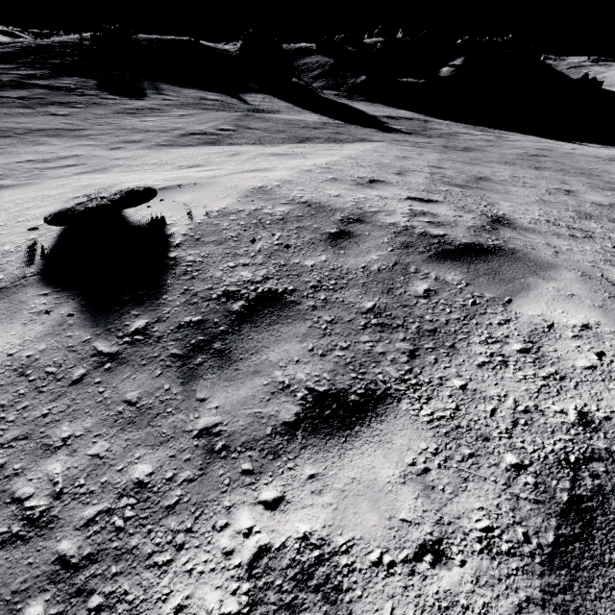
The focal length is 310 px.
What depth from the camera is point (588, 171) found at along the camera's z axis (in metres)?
11.3

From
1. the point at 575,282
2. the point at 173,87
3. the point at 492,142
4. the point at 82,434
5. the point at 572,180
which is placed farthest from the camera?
the point at 173,87

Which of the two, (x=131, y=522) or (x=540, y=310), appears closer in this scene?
(x=131, y=522)

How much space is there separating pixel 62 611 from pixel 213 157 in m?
8.21

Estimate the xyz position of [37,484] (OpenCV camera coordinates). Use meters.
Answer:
(-1.29, 0.85, 1.47)

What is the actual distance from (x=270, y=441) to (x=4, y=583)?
1163mm

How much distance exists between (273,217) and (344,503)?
9.46 ft

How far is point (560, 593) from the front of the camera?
111cm

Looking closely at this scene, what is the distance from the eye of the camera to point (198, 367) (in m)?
2.00

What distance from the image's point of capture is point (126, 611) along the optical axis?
45.8 inches

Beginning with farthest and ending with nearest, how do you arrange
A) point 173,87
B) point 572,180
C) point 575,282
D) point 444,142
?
1. point 173,87
2. point 444,142
3. point 572,180
4. point 575,282

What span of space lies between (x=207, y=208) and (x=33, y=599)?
3.32 m

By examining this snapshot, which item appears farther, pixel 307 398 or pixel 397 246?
pixel 397 246

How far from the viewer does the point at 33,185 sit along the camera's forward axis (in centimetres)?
577

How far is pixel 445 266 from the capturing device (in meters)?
3.04

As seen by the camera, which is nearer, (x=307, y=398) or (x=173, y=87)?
(x=307, y=398)

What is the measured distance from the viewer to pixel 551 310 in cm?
254

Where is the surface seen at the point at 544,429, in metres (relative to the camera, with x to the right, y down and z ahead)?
(1.28, 0.66, 1.66)

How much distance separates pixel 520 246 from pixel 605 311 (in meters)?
1.23

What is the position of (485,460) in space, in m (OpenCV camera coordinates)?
(0.89, 0.77, 1.54)

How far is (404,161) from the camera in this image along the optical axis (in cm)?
796

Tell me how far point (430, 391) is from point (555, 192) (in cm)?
822

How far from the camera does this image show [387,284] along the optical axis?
276 centimetres
